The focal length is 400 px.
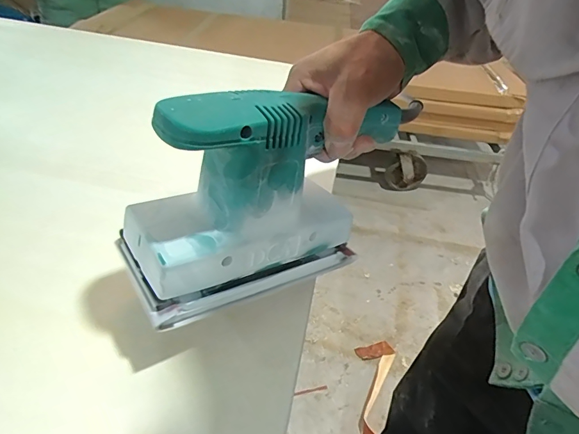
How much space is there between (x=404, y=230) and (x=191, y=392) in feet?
5.086

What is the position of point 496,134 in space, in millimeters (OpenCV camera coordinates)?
(940, -378, 1815)

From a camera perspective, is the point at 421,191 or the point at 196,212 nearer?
the point at 196,212

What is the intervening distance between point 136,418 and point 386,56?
310mm

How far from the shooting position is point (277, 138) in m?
0.265

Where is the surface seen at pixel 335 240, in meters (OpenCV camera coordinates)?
(0.040, 0.021, 0.352)

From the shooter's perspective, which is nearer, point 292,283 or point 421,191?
point 292,283

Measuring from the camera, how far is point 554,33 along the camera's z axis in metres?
0.176

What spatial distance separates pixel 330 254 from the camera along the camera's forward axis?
35.8 centimetres

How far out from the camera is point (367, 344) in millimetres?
1288

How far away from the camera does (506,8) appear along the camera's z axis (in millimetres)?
210

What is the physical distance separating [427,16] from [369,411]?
106.4 cm

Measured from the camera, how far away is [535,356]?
0.263m

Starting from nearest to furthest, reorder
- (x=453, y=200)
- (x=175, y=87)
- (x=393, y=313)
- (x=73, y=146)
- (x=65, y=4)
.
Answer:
1. (x=73, y=146)
2. (x=175, y=87)
3. (x=393, y=313)
4. (x=453, y=200)
5. (x=65, y=4)

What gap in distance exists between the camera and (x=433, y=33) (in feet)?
1.054

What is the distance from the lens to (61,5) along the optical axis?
7.274 ft

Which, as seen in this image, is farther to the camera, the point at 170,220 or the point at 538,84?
the point at 170,220

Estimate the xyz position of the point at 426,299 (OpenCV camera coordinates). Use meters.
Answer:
(0.505, 0.303, 1.466)

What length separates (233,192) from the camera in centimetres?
27.7

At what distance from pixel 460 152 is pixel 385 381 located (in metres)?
1.141

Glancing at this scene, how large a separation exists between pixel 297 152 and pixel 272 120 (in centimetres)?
3.4

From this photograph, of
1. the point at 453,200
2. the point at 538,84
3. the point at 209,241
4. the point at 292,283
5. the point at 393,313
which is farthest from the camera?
the point at 453,200

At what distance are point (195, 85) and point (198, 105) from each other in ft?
1.576
